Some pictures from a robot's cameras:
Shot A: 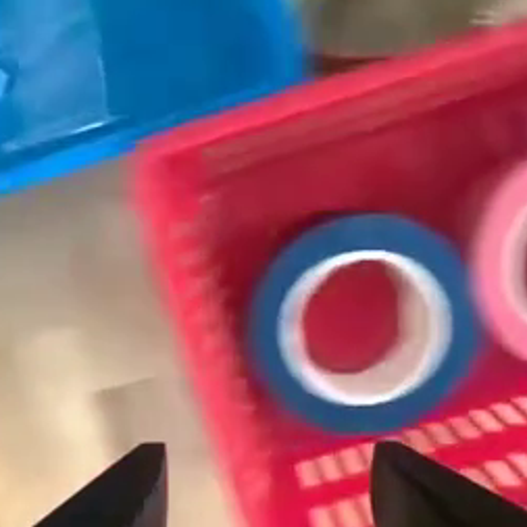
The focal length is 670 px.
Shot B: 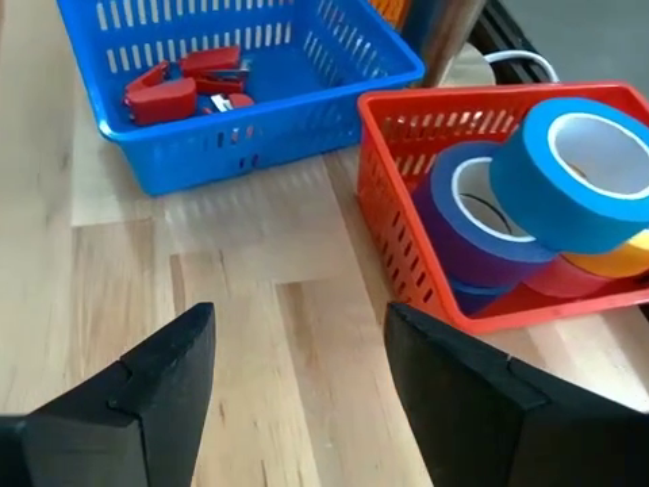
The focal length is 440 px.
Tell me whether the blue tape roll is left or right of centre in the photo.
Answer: right
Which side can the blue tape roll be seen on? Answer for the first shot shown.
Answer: right
